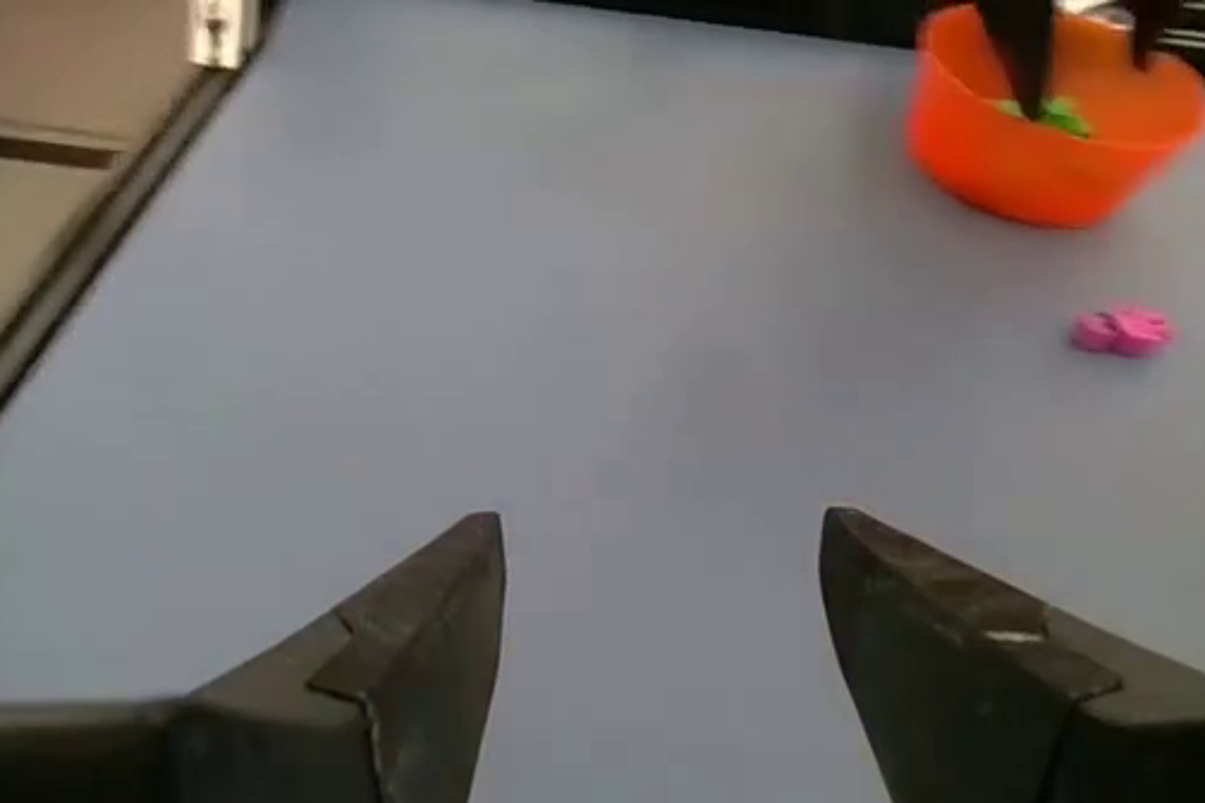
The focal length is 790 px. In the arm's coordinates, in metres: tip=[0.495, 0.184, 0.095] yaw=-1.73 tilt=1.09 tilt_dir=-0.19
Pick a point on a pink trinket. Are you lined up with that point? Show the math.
Pink trinket: pixel (1122, 333)
Going straight down, the gripper lands at: (613, 780)
Error right in the image ≈ 0.183 m
Error up in the image ≈ 0.149 m
Image right, in the arm's axes = (cos(yaw), sin(yaw)) = (cos(-1.73), sin(-1.73)) = (-0.159, -0.987)
Image up, in the arm's axes = (-sin(yaw), cos(yaw)) = (0.987, -0.159)
Move = error right × image right + error up × image up = 0.183 × (-0.159, -0.987) + 0.149 × (0.987, -0.159) = (0.118, -0.204) m
Target = tip + move = (0.495, 0.184) + (0.118, -0.204) = (0.613, -0.020) m
Length of the move = √(0.118² + (-0.204)²) = 0.236 m
Lined up (within 0.02 m)? 0.236 ≥ 0.02, so no
